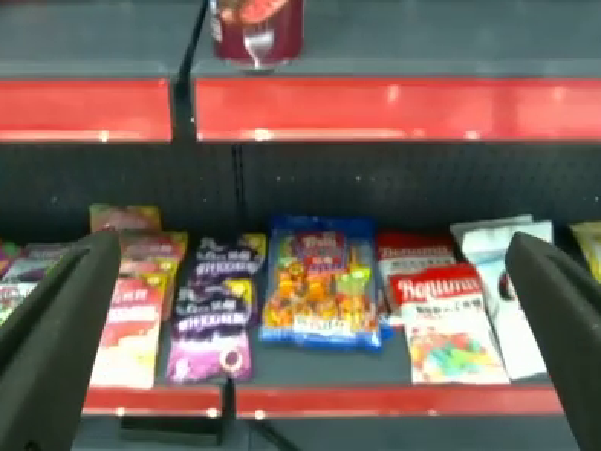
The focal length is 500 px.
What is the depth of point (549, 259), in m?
0.113
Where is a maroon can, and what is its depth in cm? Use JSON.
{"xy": [257, 11], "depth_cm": 31.3}
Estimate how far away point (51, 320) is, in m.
0.095
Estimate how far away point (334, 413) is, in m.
0.634
